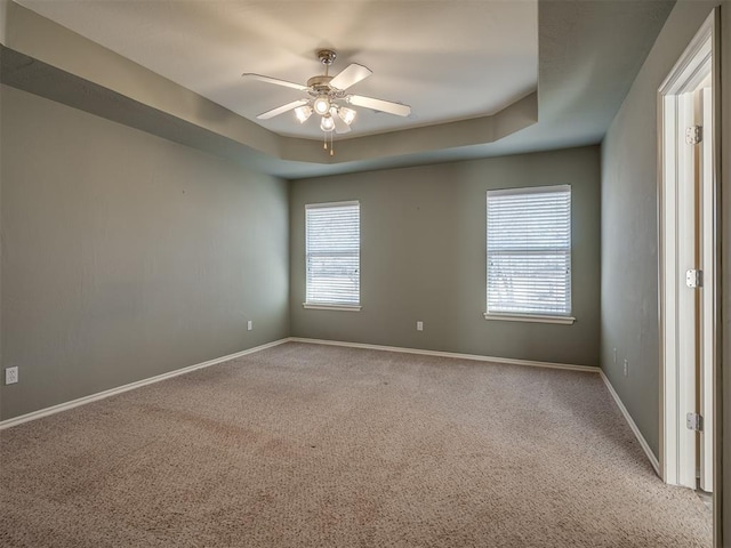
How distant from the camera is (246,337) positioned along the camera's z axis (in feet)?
16.9

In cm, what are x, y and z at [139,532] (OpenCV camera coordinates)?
(-101, 116, 170)

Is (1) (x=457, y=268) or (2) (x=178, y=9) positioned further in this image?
(1) (x=457, y=268)

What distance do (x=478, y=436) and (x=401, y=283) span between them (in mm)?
2777

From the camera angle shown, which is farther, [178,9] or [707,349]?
[178,9]

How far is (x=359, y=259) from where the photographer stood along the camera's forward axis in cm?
551

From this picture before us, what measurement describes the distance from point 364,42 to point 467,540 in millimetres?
3002

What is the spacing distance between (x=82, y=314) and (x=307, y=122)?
295 centimetres

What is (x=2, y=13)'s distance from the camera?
2.28 meters

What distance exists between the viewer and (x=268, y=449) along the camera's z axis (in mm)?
2479

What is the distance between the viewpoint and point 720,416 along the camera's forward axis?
141cm

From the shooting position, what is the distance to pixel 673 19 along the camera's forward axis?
191 cm

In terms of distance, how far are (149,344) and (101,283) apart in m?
0.79

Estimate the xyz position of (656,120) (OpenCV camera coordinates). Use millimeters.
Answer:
(1663, -879, 2174)

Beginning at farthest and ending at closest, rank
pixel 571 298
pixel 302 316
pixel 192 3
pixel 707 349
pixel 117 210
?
pixel 302 316
pixel 571 298
pixel 117 210
pixel 192 3
pixel 707 349

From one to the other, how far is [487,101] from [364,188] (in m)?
2.13

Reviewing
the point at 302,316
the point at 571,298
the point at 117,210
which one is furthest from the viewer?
the point at 302,316

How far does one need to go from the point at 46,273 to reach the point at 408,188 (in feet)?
13.0

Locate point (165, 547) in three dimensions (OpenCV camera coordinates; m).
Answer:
(-0.85, 1.16, 1.61)

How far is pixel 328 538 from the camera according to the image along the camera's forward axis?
166 centimetres

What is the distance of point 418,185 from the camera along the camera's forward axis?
5.09m

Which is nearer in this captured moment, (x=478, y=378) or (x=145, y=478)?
(x=145, y=478)

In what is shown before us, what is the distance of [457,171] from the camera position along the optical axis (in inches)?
192
